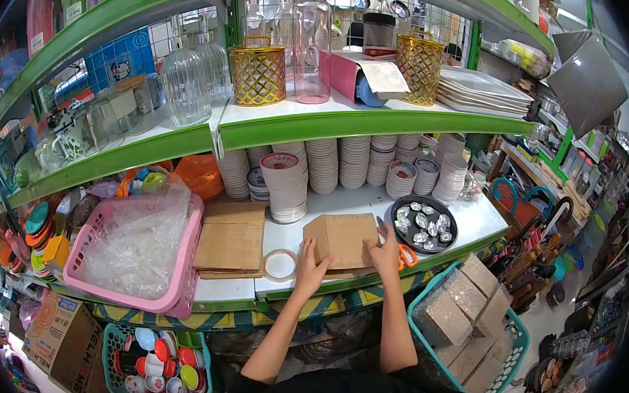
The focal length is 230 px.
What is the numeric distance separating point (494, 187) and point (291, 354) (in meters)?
1.375

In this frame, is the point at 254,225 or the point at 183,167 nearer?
the point at 254,225

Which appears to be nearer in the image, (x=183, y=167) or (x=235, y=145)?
(x=235, y=145)

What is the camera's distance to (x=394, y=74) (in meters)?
0.329

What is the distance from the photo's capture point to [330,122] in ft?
1.127

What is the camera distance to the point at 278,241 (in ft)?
1.953

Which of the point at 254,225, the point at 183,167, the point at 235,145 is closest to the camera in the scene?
the point at 235,145

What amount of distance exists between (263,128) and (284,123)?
1.26 inches

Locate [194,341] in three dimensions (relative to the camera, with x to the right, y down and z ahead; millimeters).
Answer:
(-409, 509, 593)

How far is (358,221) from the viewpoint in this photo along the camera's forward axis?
1.868 ft

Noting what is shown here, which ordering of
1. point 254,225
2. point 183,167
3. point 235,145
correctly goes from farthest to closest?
point 183,167 > point 254,225 > point 235,145

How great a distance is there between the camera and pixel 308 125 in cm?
33.8

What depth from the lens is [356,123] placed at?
1.154 ft

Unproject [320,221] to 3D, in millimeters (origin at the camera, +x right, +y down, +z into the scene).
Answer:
(15, 65, 589)

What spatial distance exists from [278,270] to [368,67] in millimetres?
471

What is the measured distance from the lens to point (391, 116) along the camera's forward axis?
0.356 m

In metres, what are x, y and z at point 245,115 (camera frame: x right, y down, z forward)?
(-0.112, -0.132, 0.343)

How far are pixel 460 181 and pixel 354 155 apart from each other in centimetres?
36.1

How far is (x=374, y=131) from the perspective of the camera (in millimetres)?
363

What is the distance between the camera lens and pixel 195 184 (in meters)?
0.650

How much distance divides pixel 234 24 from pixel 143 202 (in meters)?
0.532

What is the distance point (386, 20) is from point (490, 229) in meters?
0.714
